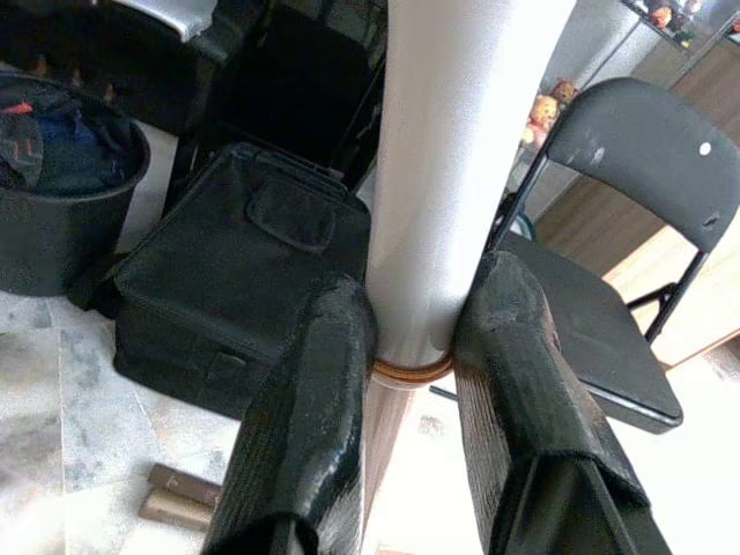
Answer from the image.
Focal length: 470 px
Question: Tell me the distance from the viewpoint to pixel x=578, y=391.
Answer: Around 0.067 m.

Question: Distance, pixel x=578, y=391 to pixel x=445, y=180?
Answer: Somewhere around 0.036 m.

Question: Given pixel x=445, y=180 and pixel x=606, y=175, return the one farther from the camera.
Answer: Pixel x=606, y=175 lies farther out.

